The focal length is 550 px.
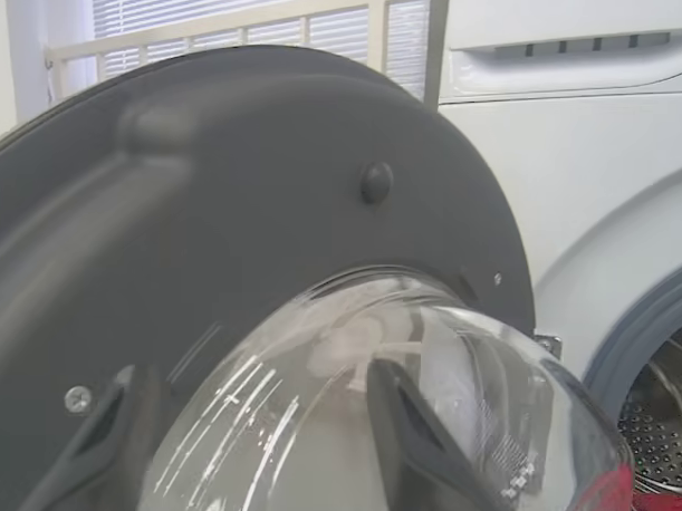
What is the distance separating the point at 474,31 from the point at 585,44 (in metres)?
0.08

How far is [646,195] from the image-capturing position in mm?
414

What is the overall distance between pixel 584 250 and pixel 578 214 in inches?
1.28

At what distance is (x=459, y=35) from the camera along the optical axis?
0.45 m

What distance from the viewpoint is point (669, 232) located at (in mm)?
416

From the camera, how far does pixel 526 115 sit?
1.424 feet

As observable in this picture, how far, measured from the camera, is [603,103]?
0.41 meters

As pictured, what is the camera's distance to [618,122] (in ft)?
1.34

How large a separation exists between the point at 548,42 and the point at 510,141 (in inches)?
2.79

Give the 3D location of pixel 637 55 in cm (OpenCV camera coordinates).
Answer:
(19.6, -13.2, 40.6)

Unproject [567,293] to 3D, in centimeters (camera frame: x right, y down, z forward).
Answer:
(17.4, 3.2, 44.6)

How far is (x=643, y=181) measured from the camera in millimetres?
405

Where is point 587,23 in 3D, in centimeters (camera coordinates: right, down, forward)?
(16.7, -15.7, 41.5)

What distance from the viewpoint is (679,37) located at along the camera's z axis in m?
0.40

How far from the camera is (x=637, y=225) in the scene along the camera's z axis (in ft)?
1.39
